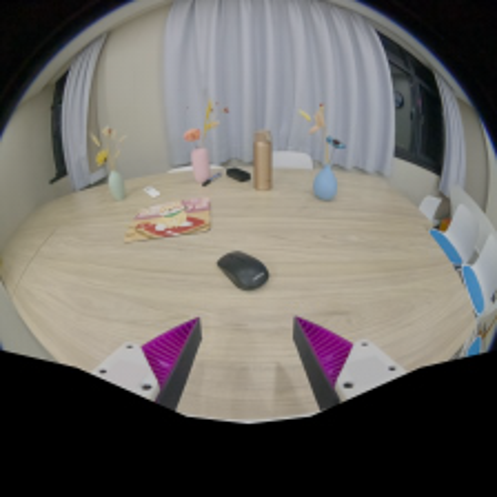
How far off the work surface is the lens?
27.4 cm.

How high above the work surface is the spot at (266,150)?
15.0 cm.

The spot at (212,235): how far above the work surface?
0.0 cm.

